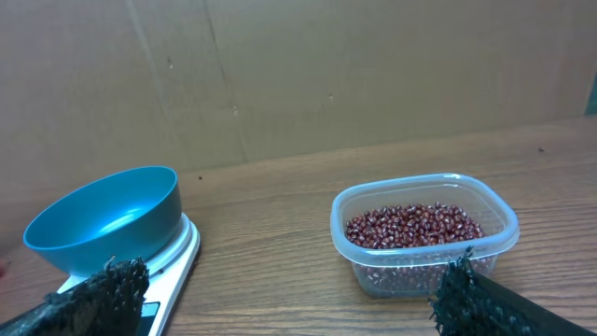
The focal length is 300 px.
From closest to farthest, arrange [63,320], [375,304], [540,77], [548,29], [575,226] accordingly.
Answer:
[63,320]
[375,304]
[575,226]
[548,29]
[540,77]

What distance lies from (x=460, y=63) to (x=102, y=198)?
2.037 feet

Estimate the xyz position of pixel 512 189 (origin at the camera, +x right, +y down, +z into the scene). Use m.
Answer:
(0.293, 0.030, 0.407)

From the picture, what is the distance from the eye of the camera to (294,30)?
529 mm

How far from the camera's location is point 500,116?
1.896 feet

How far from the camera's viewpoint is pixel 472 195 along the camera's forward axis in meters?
0.312

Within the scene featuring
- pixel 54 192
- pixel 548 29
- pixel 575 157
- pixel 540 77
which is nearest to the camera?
pixel 575 157

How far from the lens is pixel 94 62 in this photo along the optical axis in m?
0.574

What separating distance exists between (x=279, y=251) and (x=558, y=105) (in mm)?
588

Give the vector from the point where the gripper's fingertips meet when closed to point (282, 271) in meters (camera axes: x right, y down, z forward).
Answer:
(-0.016, 0.086, 0.254)

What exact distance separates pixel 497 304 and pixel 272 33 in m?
0.542

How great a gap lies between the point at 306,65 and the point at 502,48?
343mm

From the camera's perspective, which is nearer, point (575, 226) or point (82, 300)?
point (82, 300)

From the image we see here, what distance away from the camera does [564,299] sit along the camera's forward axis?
0.849ft

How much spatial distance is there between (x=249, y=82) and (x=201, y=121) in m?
0.130

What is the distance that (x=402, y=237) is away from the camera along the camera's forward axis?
303mm

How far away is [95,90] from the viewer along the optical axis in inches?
23.58

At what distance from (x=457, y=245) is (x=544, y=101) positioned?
1.642ft

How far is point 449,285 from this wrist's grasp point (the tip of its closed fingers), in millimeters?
49

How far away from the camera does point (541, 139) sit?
513mm

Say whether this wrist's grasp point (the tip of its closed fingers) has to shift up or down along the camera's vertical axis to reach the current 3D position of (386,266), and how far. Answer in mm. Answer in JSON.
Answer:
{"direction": "down", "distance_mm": 47}

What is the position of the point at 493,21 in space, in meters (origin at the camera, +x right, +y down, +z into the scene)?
(0.334, -0.244, 0.506)

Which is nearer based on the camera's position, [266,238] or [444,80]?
[266,238]

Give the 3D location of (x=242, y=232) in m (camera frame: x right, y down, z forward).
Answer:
(-0.075, 0.093, 0.427)

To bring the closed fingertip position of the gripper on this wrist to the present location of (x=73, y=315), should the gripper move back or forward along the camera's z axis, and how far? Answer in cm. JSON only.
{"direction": "back", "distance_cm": 2.9}

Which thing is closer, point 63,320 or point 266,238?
point 63,320

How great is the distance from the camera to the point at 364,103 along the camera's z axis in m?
0.581
